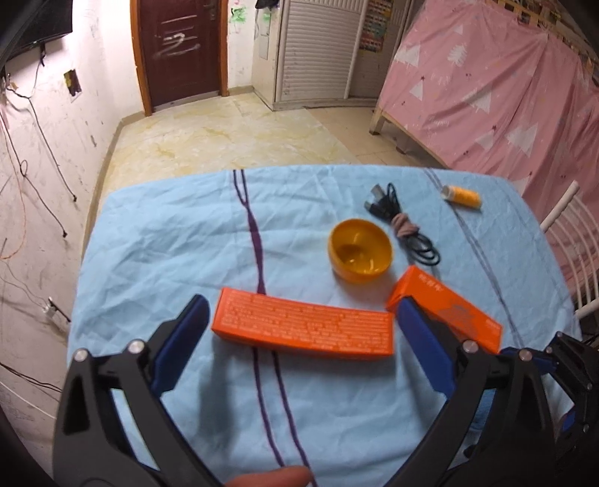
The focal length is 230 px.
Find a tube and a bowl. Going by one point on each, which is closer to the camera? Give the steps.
Tube: pixel (461, 197), depth ≈ 20.2 cm
Bowl: pixel (360, 250), depth ≈ 15.5 cm
Compare the depths: 15.5 < 20.2
Closer: bowl
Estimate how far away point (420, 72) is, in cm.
113.1
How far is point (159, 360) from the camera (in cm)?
6.0
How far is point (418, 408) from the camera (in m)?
0.097
